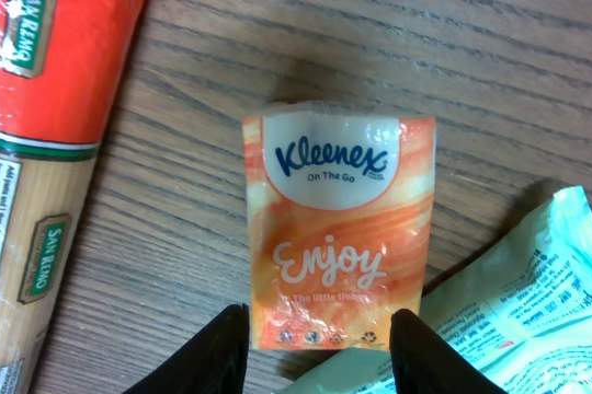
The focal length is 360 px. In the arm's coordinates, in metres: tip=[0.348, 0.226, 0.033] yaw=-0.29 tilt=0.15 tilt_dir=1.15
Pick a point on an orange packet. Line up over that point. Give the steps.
Orange packet: pixel (341, 162)
Going straight down, the gripper lands at: (319, 325)
Offset right in the image ≈ 0.005 m
Offset up in the image ≈ 0.043 m
Image right, in the arm's axes = (cos(yaw), sin(yaw)) = (cos(-0.29), sin(-0.29)) = (0.958, -0.286)
Image up, in the arm's axes = (-sin(yaw), cos(yaw)) = (0.286, 0.958)
Move = offset right × image right + offset up × image up = 0.005 × (0.958, -0.286) + 0.043 × (0.286, 0.958) = (0.017, 0.040) m
New position = tip + move = (0.348, 0.226) + (0.017, 0.040) = (0.365, 0.266) m
Length of the move = √(0.017² + 0.040²) = 0.043 m
Lined up to begin with (within 0.02 m)? 0.043 ≥ 0.02, so no
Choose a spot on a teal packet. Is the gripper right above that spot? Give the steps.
Teal packet: pixel (538, 313)
Going straight down, the gripper lands at: (319, 325)
Offset right in the image ≈ 0.064 m
Offset up in the image ≈ -0.002 m
Image right, in the arm's axes = (cos(yaw), sin(yaw)) = (cos(-0.29), sin(-0.29)) = (0.958, -0.286)
Image up, in the arm's axes = (-sin(yaw), cos(yaw)) = (0.286, 0.958)
Move = offset right × image right + offset up × image up = 0.064 × (0.958, -0.286) + (-0.002) × (0.286, 0.958) = (0.061, -0.020) m
New position = tip + move = (0.348, 0.226) + (0.061, -0.020) = (0.409, 0.206) m
Length of the move = √(0.061² + (-0.020)²) = 0.064 m
Lined up (within 0.02 m)? 0.064 ≥ 0.02, so no
